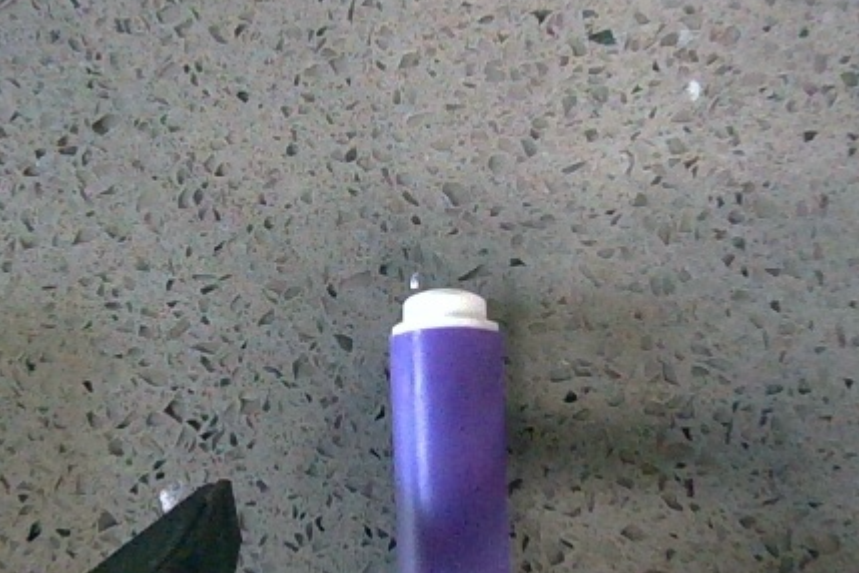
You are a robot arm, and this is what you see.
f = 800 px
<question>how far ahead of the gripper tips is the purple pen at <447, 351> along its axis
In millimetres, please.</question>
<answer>14 mm.</answer>
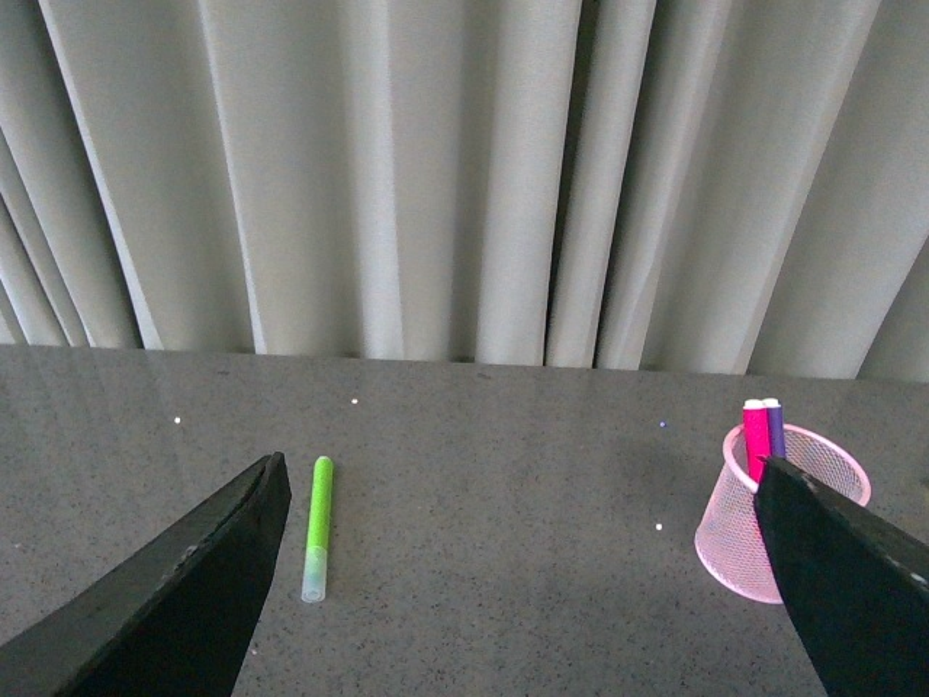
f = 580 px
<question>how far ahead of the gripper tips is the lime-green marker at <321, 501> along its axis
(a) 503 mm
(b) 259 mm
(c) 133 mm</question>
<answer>b</answer>
